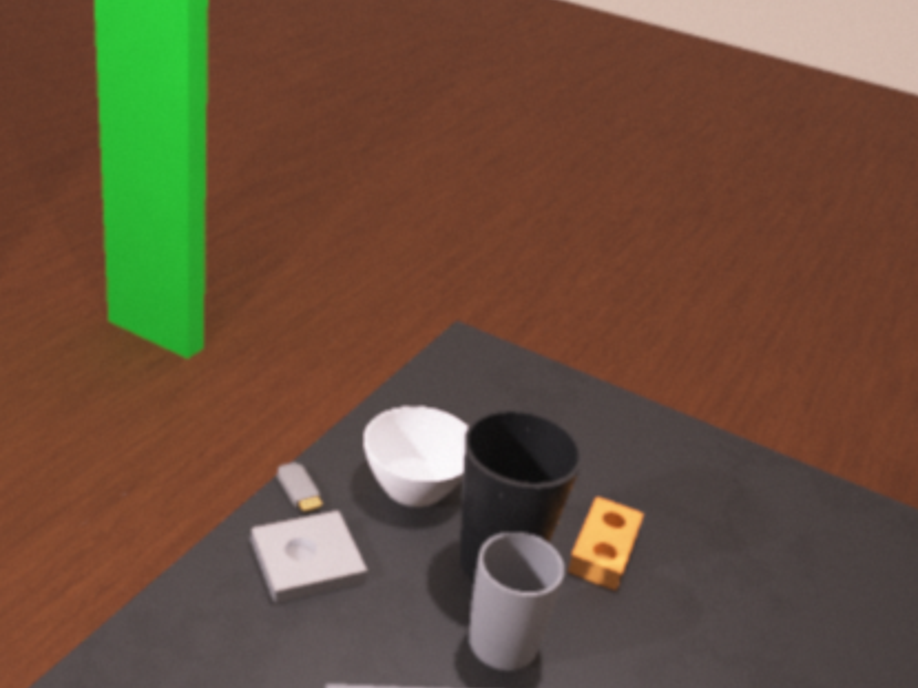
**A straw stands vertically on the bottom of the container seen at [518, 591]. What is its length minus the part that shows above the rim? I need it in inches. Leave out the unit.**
2.6

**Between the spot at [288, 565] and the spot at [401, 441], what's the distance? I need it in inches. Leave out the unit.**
6.1

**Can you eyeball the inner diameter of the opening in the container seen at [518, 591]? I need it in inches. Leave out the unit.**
1.9

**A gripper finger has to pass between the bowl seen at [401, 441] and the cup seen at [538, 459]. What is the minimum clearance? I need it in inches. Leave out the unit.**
0.8

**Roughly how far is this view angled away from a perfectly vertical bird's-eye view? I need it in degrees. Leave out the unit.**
57

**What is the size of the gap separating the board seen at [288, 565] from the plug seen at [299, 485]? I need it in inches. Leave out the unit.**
0.6

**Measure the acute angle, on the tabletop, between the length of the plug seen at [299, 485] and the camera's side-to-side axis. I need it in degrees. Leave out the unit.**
60

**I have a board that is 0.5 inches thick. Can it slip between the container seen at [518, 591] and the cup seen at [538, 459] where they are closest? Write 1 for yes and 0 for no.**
0

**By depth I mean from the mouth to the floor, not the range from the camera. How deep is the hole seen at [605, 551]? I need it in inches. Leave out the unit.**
0.4

